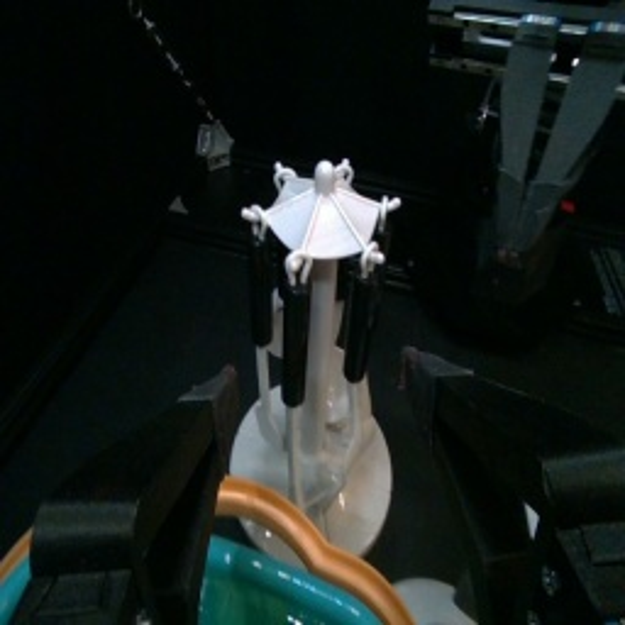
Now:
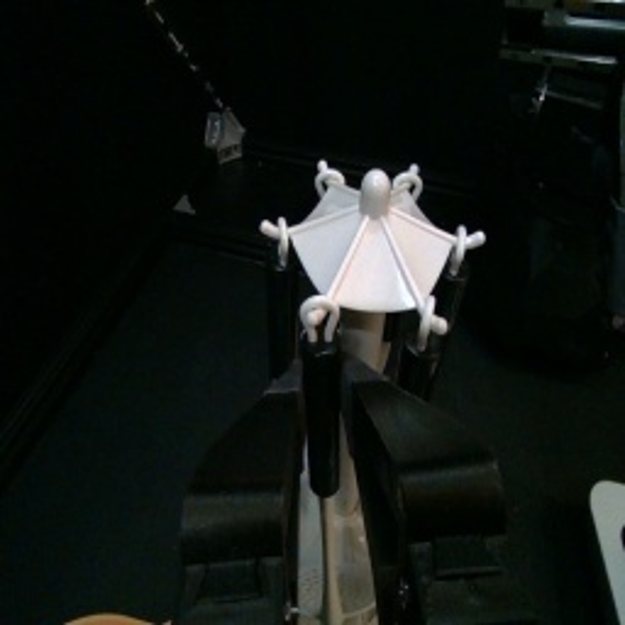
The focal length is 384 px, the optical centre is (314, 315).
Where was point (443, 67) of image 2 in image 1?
[408, 88]
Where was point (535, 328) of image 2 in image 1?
[480, 310]
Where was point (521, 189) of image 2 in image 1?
[469, 193]
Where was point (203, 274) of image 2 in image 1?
[195, 265]
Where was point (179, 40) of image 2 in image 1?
[175, 59]
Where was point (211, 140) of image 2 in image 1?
[202, 149]
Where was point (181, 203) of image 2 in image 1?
[175, 204]
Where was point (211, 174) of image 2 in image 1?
[201, 179]
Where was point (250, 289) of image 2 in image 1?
[236, 278]
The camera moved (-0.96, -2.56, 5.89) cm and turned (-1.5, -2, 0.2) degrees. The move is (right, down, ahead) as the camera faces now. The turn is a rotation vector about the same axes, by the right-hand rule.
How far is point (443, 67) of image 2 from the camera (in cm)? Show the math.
In image 1: (408, 88)
Lens distortion: small, but non-square pixels can throw off triangulation
Depth ≈ 50.7 cm
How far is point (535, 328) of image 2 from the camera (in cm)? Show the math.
In image 1: (480, 310)
Lens distortion: small
Corrected for the turn = (480, 310) rotated by (1.5, 2, -0.2) degrees = (496, 299)
Parallax in x = 496 - 535 = -39 px
Pixels from centre = 496 - 314 = 182 px
Depth = (focal length * move right - pixels from centre * move ahead) / parallax = (384 * (-0.96) - 182 * 5.89) / (-39) = (-368.64 - 1071.98) / (-39) = -1440.62 / (-39) = 36.9 cm
